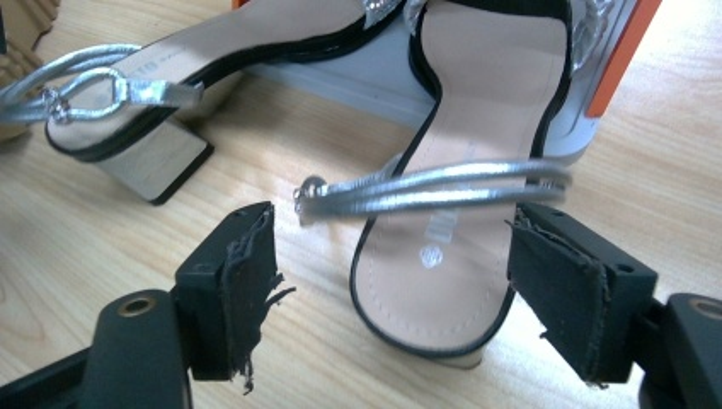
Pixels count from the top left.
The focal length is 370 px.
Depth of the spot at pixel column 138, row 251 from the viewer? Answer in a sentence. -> From the viewpoint of this photo, the spot at pixel column 138, row 251 is 202 mm away.
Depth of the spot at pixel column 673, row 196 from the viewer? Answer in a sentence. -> From the viewpoint of this photo, the spot at pixel column 673, row 196 is 166 mm away.
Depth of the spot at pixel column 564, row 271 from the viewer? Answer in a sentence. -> From the viewpoint of this photo, the spot at pixel column 564, row 271 is 75 mm away.
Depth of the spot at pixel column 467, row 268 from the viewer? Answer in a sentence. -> From the viewpoint of this photo, the spot at pixel column 467, row 268 is 117 mm away.
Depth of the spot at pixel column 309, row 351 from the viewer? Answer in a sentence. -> From the viewpoint of this photo, the spot at pixel column 309, row 351 is 163 mm away.
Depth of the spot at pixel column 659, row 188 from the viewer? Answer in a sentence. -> From the viewpoint of this photo, the spot at pixel column 659, row 188 is 169 mm away.
